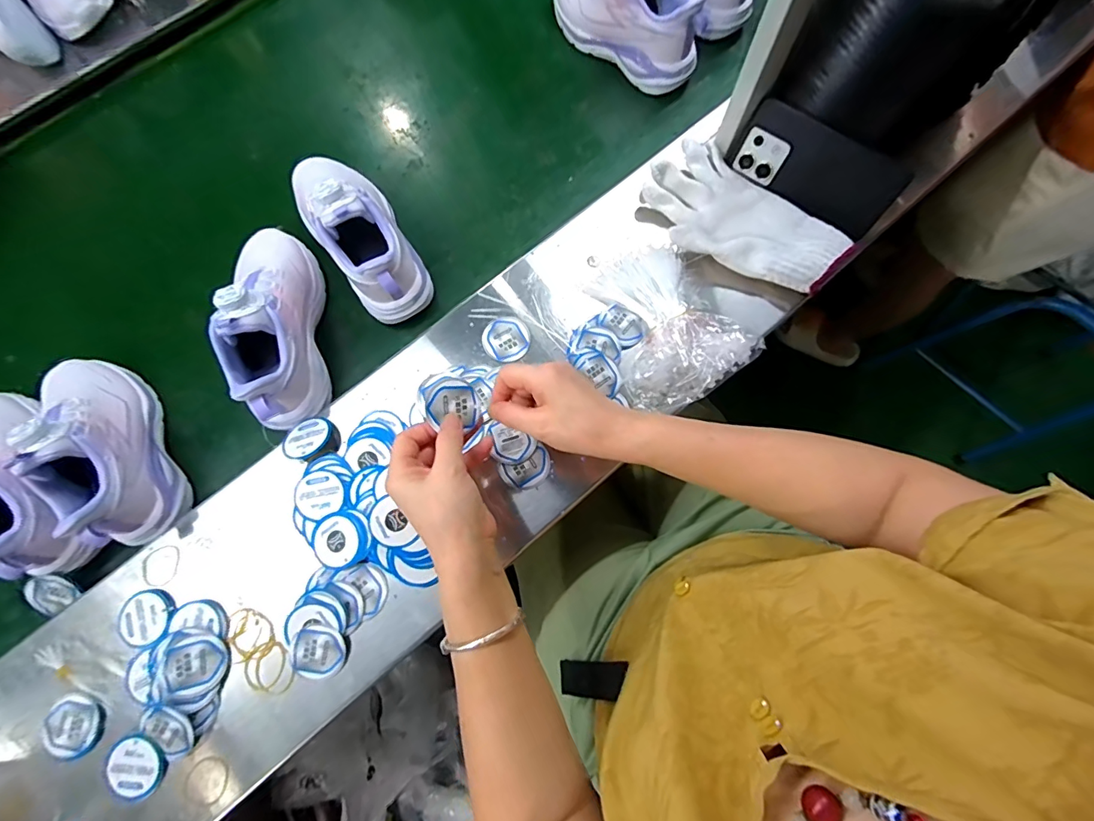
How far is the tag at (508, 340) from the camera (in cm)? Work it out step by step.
Edge pixels: (481, 341), (530, 341)
Real size parallel to the image plane ≈ 5.1 cm
Size in pixels = 530 − 481 = 49 px
Focal length ≈ 470 px
Distance = focal length × real size / size in pixels = 470 × 5.1 / 49 = 48.9 cm
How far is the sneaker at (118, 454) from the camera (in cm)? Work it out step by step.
Edge pixels: (9, 470), (182, 470)
Real size parallel to the image plane ≈ 16.0 cm
Size in pixels = 182 − 9 = 173 px
Distance = focal length × real size / size in pixels = 470 × 16.0 / 173 = 43.5 cm
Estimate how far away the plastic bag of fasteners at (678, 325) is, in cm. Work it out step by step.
Edge pixels: (605, 264), (705, 395)
Real size parallel to the image plane ≈ 16.4 cm
Size in pixels = √((705 − 605)² + (395 − 264)²) = 165 px
Distance = focal length × real size / size in pixels = 470 × 16.4 / 165 = 46.7 cm
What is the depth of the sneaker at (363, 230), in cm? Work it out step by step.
Edge pixels: (305, 158), (418, 313)
Real size parallel to the image plane ≈ 20.3 cm
Size in pixels = √((418 − 305)² + (313 − 158)²) = 192 px
Distance = focal length × real size / size in pixels = 470 × 20.3 / 192 = 49.7 cm
